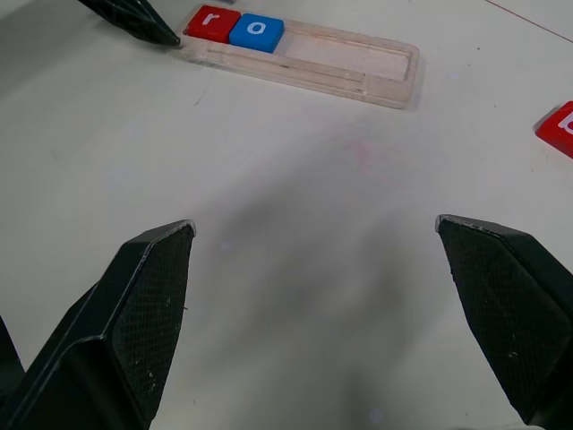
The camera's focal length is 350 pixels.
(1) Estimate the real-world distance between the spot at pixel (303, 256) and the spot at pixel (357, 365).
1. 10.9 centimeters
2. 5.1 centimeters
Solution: 2
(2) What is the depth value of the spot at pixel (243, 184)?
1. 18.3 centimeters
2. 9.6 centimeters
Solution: 1
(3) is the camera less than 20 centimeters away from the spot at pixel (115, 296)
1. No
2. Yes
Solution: 2
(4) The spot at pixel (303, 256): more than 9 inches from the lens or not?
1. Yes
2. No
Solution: 2
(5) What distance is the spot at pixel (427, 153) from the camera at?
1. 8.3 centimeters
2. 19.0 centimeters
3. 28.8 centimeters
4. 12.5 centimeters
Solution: 2
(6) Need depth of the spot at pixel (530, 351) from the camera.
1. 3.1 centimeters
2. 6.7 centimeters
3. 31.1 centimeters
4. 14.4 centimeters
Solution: 2
